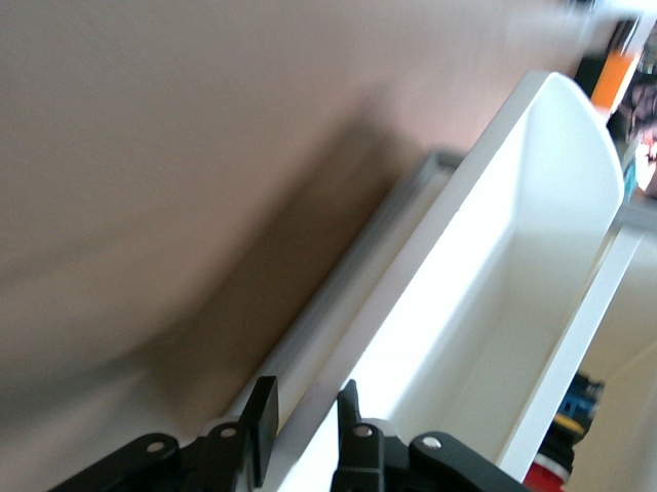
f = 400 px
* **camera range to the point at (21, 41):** 11cm
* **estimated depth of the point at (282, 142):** 20cm
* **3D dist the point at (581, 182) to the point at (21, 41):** 28cm
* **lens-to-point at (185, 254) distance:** 18cm
